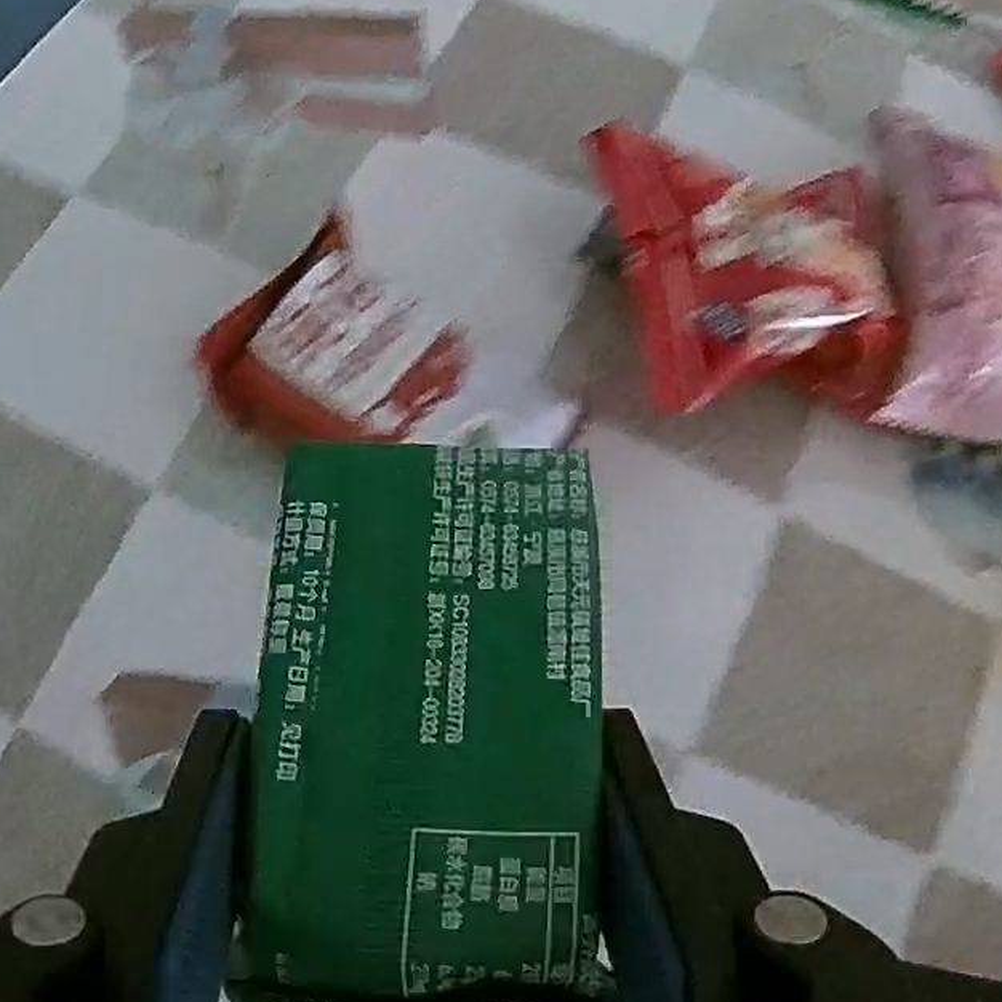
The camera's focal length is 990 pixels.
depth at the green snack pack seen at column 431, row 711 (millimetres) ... 106
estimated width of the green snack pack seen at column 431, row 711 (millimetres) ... 38
